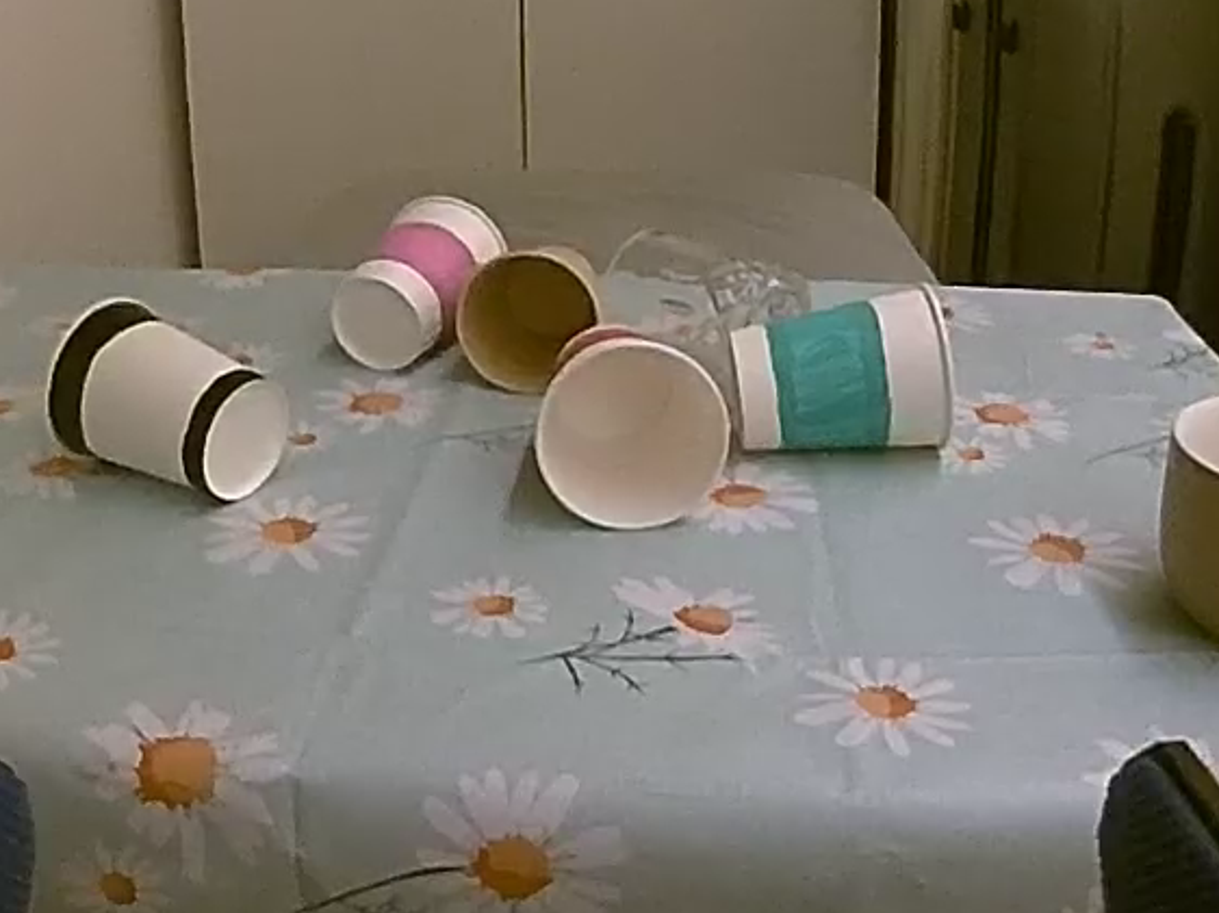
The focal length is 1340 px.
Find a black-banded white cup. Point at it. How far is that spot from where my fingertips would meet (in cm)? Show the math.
Where the fingertips would meet: at (564, 766), depth ≈ 12.9 cm
Black-banded white cup: at (168, 406), depth ≈ 52.9 cm
Forward = object depth − fingertip depth = 52.9 − 12.9 = 40.0 cm
Right of the fingertips ≈ -15.8 cm
Down from the fingertips ≈ -3.3 cm
Straight-line distance = √(forward² + right² + down²) = √(40.0² + (-15.8)² + (-3.3)²) = 43.1 cm
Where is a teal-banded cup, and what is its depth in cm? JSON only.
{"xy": [840, 369], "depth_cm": 55.1}
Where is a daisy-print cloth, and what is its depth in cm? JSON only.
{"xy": [489, 760], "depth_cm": 38.0}
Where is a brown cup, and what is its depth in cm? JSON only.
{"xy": [525, 315], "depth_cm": 65.3}
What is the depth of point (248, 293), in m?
0.806
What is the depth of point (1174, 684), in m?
0.399
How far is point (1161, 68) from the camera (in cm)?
124.2
